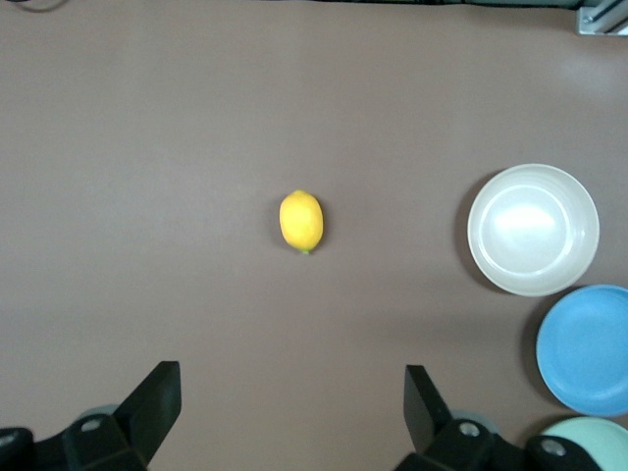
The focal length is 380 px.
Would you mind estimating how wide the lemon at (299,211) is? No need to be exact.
6 centimeters
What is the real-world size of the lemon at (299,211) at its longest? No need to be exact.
9 centimeters
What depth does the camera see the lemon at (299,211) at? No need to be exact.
53 centimeters
